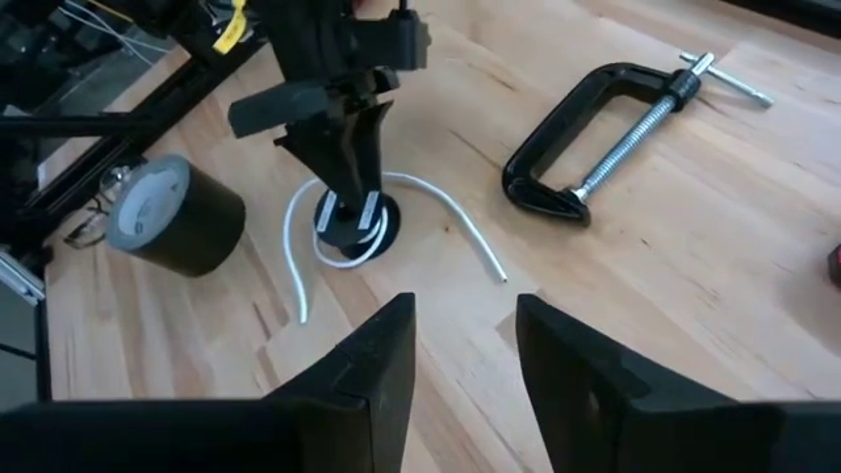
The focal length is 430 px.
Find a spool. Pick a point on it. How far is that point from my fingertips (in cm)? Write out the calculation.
Where the fingertips would meet: pixel (470, 310), depth ≈ 10.9 cm
Spool: pixel (176, 222), depth ≈ 38.3 cm
Forward = object depth − fingertip depth = 38.3 − 10.9 = 27.4 cm
Right of the fingertips ≈ -23.9 cm
Down from the fingertips ≈ -3.2 cm
Distance = √(forward² + right² + down²) = √(27.4² + (-23.9)² + (-3.2)²) = 36.5 cm
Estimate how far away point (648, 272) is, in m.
0.279
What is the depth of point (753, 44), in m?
0.319
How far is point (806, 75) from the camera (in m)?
0.295
